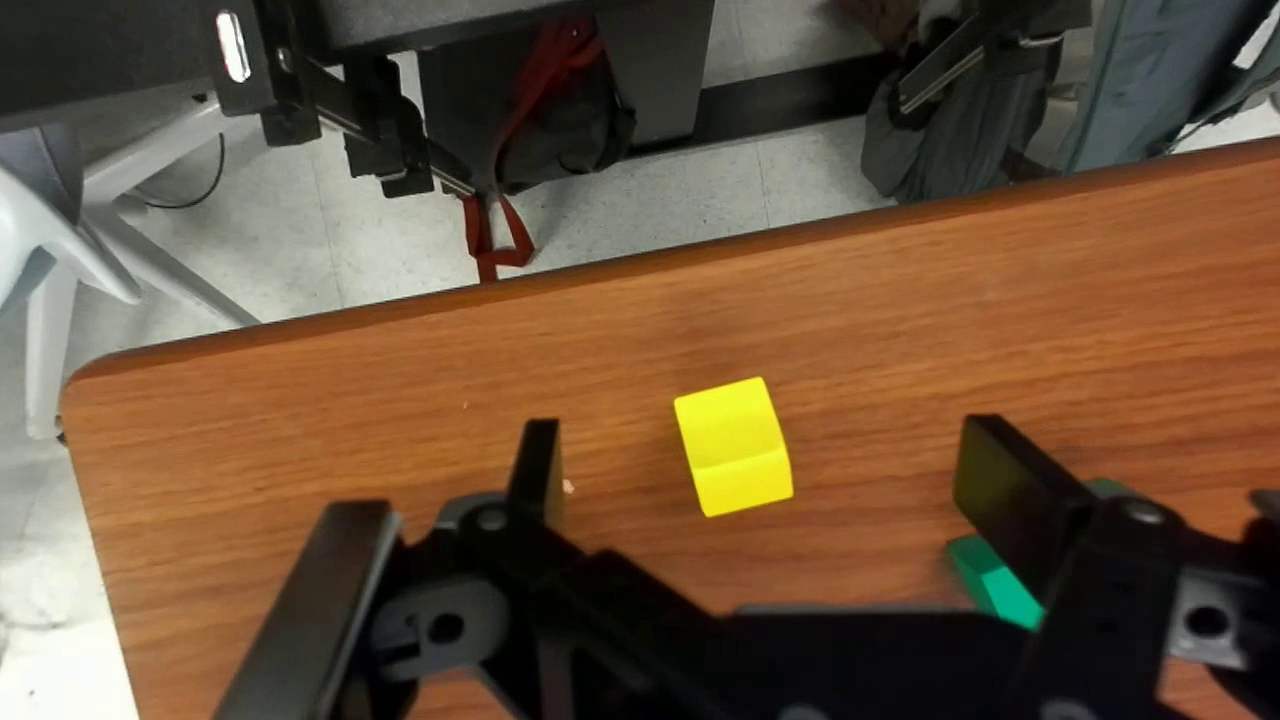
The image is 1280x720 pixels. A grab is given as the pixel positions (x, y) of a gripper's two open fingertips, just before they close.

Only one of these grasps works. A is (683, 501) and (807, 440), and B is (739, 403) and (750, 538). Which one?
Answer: A

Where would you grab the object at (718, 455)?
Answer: [[658, 456], [807, 418]]

